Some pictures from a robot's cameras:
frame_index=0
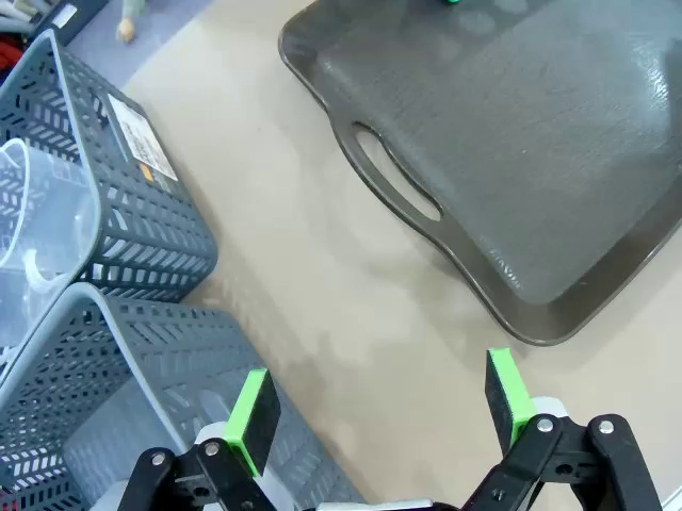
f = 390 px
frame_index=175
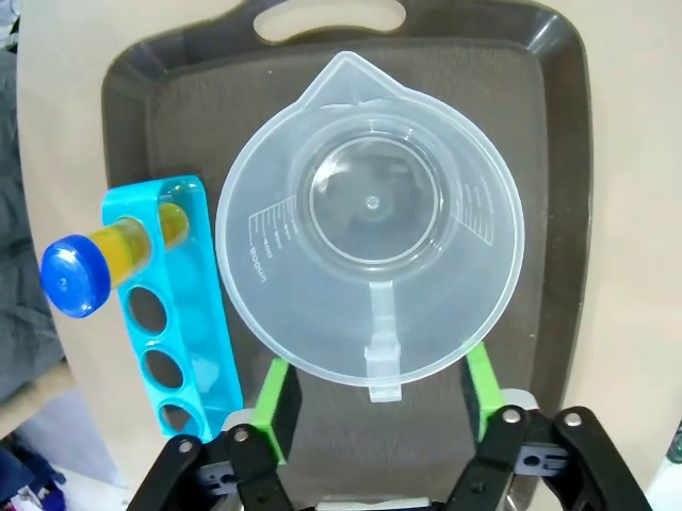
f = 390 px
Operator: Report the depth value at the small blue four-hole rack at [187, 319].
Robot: approx. 0.204 meters
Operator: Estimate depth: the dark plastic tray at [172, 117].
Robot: approx. 0.218 meters
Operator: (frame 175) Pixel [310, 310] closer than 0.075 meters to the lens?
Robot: no
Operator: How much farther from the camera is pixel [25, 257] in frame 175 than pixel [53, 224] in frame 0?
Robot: 0.089 meters
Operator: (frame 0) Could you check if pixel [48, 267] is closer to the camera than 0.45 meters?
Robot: yes
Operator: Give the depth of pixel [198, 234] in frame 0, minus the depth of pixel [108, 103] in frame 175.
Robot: 0.069 meters
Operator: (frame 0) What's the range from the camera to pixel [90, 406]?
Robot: approx. 0.274 meters
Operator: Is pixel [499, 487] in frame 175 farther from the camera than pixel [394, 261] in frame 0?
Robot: no
